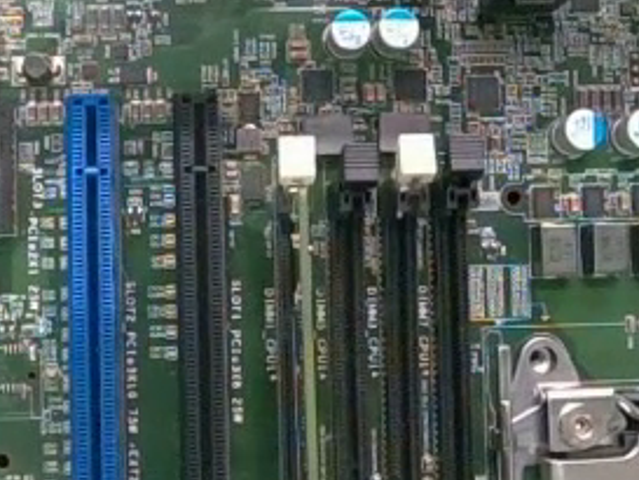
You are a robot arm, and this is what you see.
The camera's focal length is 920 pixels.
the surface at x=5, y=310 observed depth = 177 mm
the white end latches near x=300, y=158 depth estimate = 167 mm
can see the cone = false
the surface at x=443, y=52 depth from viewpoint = 188 mm
